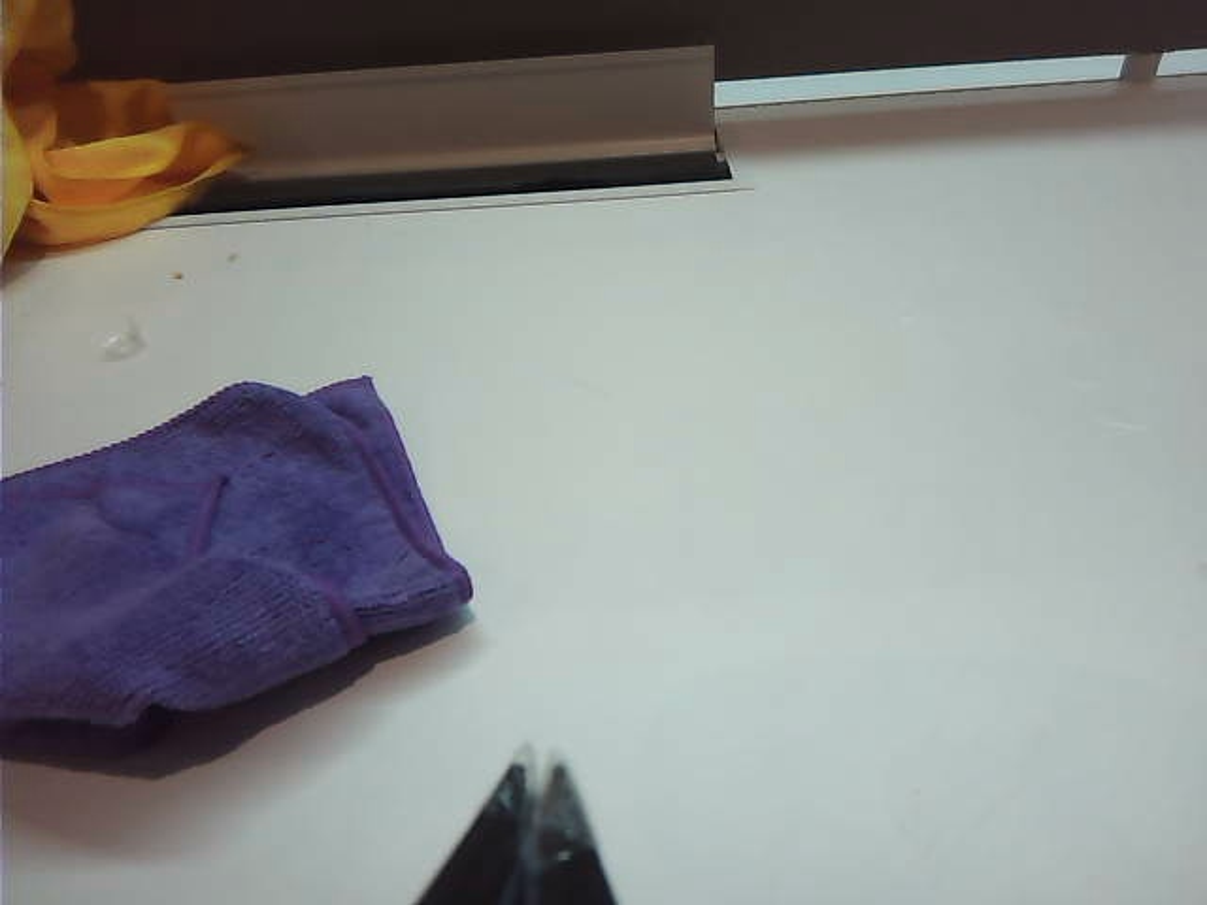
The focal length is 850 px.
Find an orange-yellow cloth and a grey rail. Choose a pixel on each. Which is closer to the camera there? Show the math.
Orange-yellow cloth: pixel (83, 153), depth: about 50.9 cm
Grey rail: pixel (451, 114), depth: about 58.0 cm
Depths: 50.9 < 58.0
Closer: orange-yellow cloth
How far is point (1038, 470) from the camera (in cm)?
30.2
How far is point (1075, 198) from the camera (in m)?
0.475
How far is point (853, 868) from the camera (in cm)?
19.9
